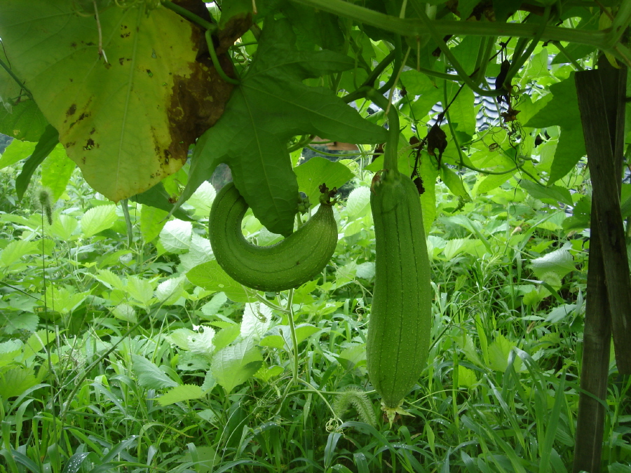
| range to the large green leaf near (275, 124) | 0.725 m. |
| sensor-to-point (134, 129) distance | 0.689 m. |
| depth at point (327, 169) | 0.922 m. |
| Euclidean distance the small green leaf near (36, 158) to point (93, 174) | 0.170 m. |
